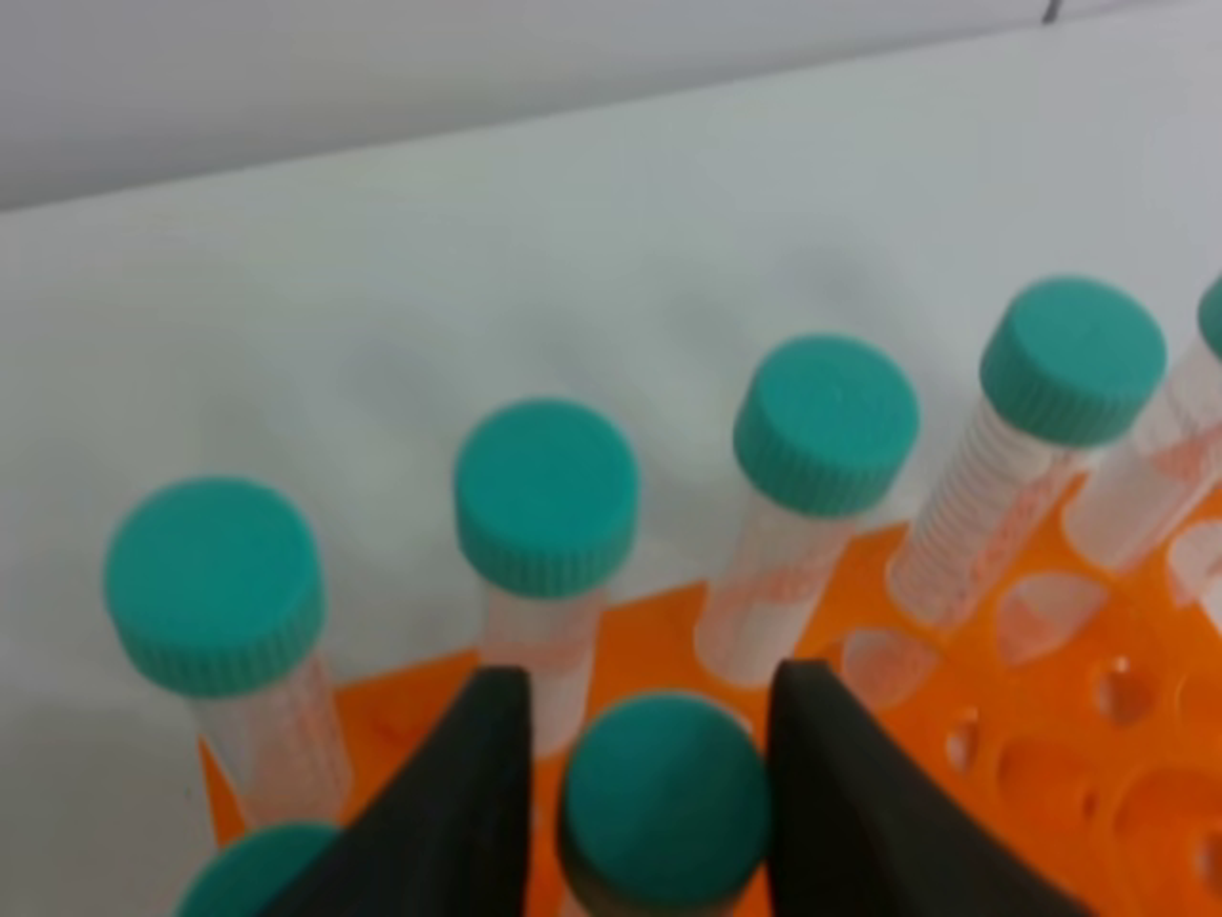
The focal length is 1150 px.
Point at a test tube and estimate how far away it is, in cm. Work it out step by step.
Position in the image: (665, 799)
Edges: (560, 804), (770, 804)
Size in pixels = 770 - 560 = 210 px
Physical size ≈ 1.9 cm
Distance from the camera = focal length · physical size / size in pixels = 1150 · 1.9 / 210 = 10.4 cm
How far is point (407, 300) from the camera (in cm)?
29.0
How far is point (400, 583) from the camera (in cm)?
24.6
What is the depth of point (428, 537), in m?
0.253
